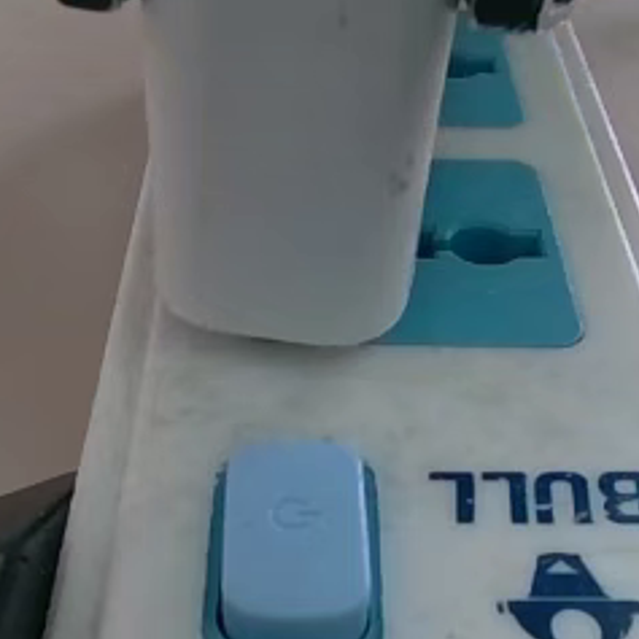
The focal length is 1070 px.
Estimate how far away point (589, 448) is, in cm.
9.4
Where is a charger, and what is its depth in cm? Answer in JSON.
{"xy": [308, 44], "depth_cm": 7.9}
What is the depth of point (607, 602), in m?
0.08
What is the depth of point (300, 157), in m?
0.09
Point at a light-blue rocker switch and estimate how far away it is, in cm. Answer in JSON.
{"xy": [297, 554], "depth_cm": 8.1}
